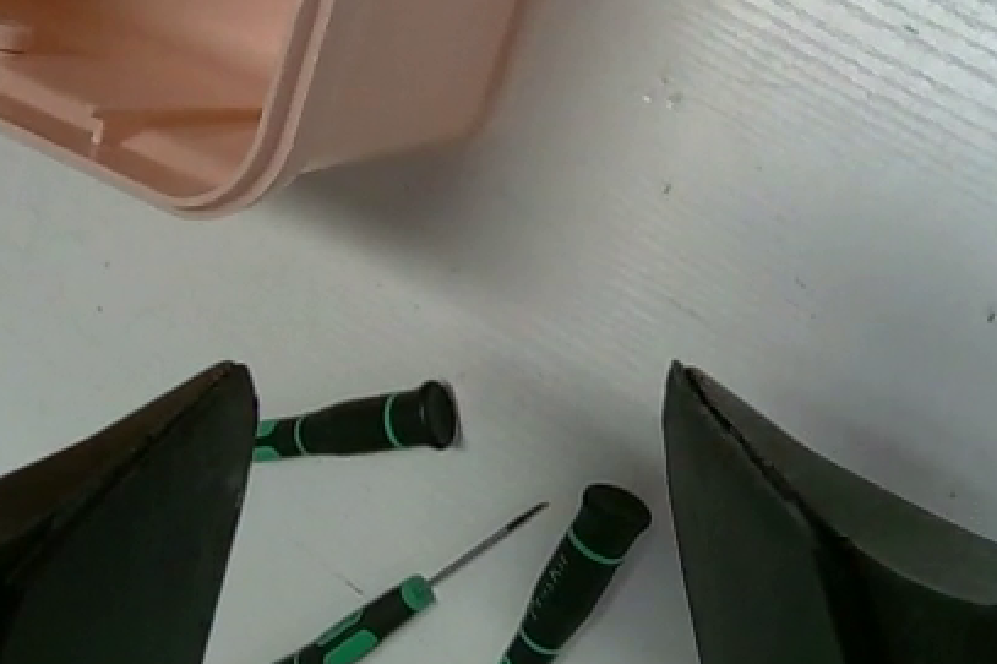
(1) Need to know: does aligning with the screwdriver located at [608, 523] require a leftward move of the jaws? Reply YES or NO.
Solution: NO
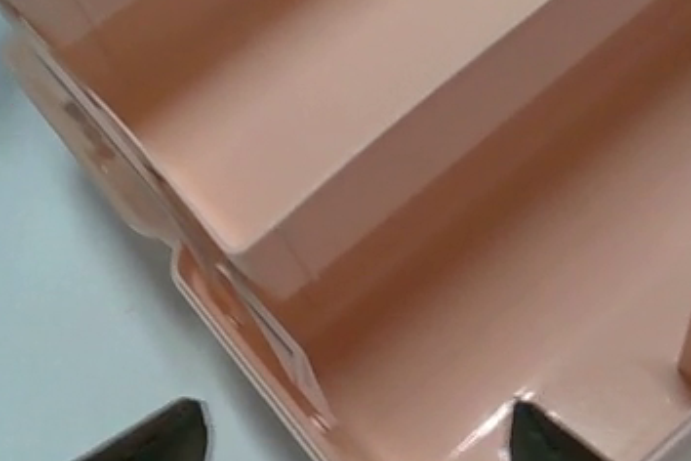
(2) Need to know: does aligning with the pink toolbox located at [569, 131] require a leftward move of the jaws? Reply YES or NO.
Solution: NO
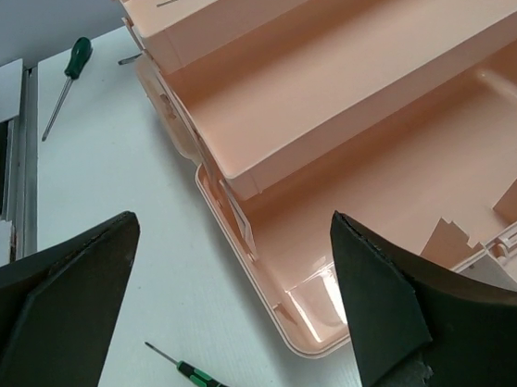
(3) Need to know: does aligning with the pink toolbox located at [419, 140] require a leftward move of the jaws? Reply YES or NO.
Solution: NO
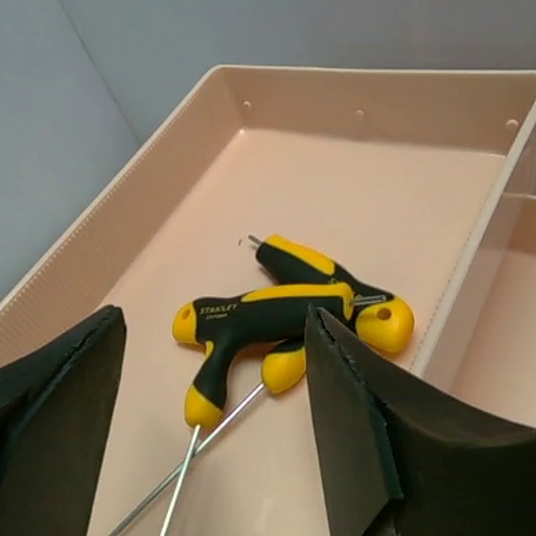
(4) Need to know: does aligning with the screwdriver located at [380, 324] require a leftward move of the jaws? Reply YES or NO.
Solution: NO
